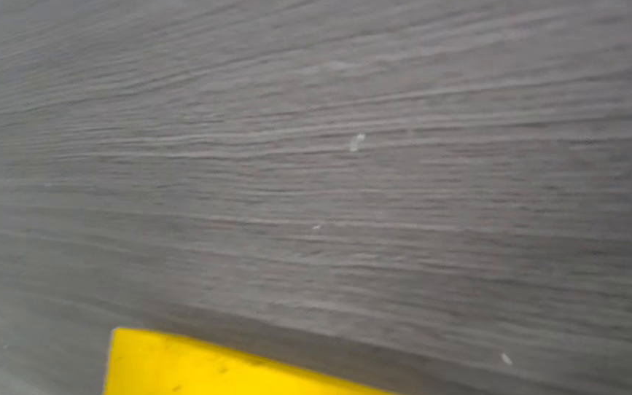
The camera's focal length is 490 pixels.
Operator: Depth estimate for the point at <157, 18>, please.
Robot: Roughly 0.248 meters from the viewpoint.
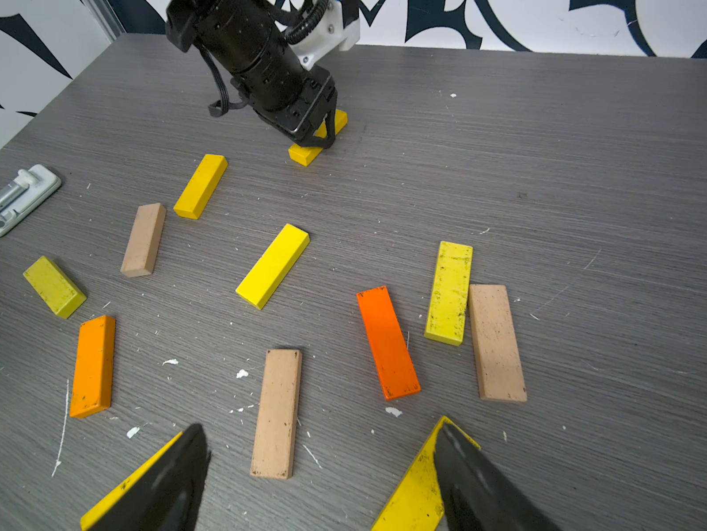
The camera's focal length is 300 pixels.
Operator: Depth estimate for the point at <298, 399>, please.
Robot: Roughly 0.250 meters from the viewpoint.
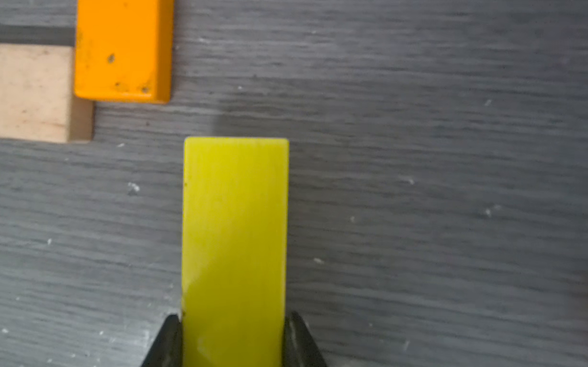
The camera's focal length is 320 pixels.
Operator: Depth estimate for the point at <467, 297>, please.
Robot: Roughly 0.114 meters from the viewpoint.
